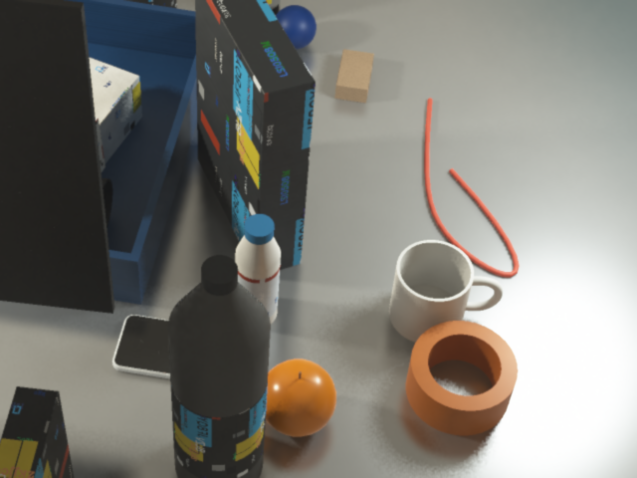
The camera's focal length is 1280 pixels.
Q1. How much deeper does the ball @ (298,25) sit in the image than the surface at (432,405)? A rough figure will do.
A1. roughly 0.3 metres

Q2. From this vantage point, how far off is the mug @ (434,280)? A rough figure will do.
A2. roughly 1.4 metres

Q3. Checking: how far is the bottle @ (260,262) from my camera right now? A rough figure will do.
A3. roughly 1.3 metres

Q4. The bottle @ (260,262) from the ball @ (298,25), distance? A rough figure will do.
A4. roughly 0.4 metres

